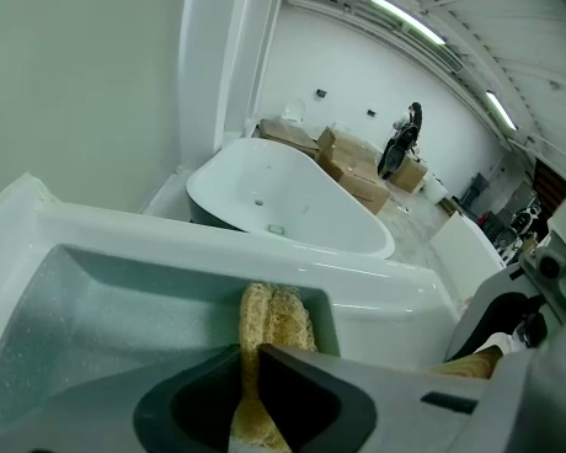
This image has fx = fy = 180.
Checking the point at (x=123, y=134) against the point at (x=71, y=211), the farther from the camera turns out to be the point at (x=123, y=134).
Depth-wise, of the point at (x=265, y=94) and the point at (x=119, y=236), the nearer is the point at (x=119, y=236).
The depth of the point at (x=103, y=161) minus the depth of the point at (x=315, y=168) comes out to -0.889 metres.
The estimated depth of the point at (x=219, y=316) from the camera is 0.122 metres.
